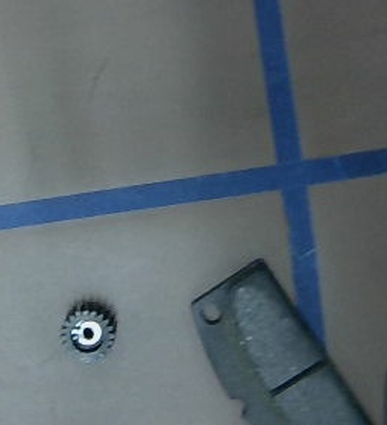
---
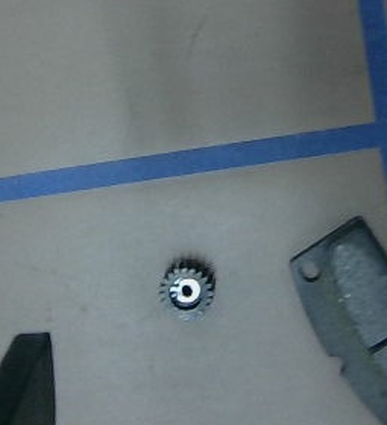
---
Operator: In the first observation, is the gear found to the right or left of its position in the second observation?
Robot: left
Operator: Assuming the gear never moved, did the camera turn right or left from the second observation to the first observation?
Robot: right
